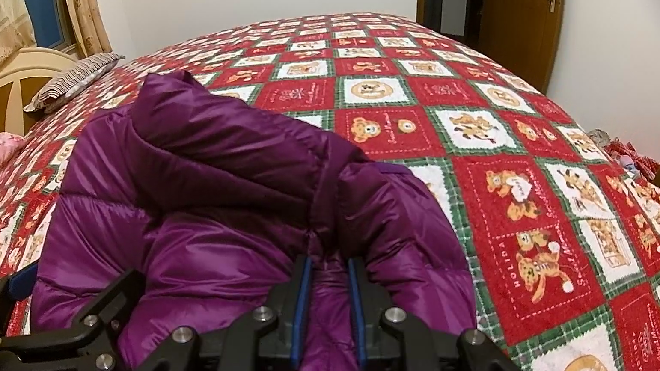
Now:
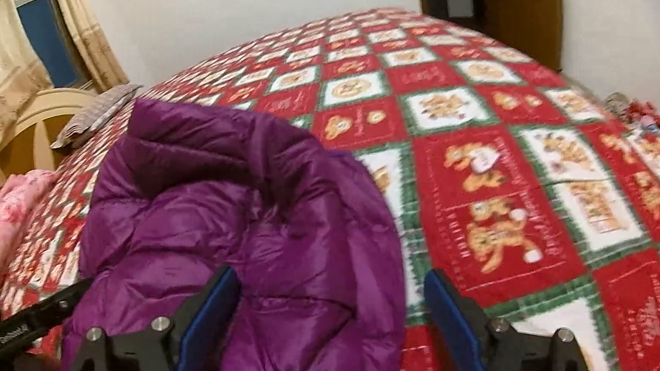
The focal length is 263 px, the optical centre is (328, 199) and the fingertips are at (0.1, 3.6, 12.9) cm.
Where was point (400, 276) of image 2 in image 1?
[473, 309]
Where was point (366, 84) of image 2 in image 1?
[388, 89]
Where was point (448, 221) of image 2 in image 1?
[500, 250]
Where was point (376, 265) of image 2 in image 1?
[455, 306]
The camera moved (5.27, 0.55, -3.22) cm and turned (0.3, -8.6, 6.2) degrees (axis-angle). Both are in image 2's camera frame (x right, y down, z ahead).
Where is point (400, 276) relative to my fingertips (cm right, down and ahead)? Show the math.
In image 1: (473, 309)
Lens distortion: too large to triangulate
Depth: about 12.2 cm
Right of the camera: about 3.5 cm
Down from the camera: about 3.7 cm
Offset = (right, down, depth) - fingertips = (3.5, 3.7, 12.2) - (0.1, 3.6, 12.9) = (3.4, 0.1, -0.7) cm
Between the fingers? maybe
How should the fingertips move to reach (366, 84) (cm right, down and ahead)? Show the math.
In image 1: (388, 89)
Lens distortion: small
Without the rotation = (388, 89) rotated by (-0.3, 8.6, -6.2) degrees = (418, 78)
Parallax in x = 418 - 366 = 52 px
Pixels from centre = 418 - 328 = 90 px
Depth = (focal length * move right - pixels from centre * move ahead) / parallax = (263 * 5.27 - 90 * (-3.22)) / 52 = (1386.01 - (-289.8)) / 52 = 1675.81 / 52 = 32.2 cm
Right of the camera: about 5.1 cm
Down from the camera: about -15.3 cm
Offset = (right, down, depth) - fingertips = (5.1, -15.3, 32.2) - (0.1, 3.6, 12.9) = (5.0, -18.9, 19.3) cm
Between the fingers? no
